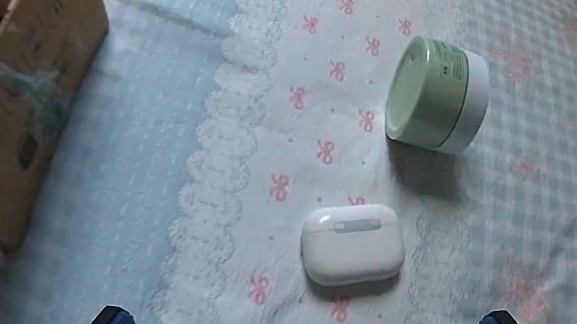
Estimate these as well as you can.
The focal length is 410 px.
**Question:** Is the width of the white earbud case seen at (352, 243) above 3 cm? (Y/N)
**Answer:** Y

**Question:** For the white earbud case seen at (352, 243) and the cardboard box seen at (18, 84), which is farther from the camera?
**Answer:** white earbud case

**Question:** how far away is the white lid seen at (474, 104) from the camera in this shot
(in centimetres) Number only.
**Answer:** 21.4

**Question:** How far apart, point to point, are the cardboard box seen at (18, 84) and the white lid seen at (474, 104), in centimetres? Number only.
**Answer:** 24.0

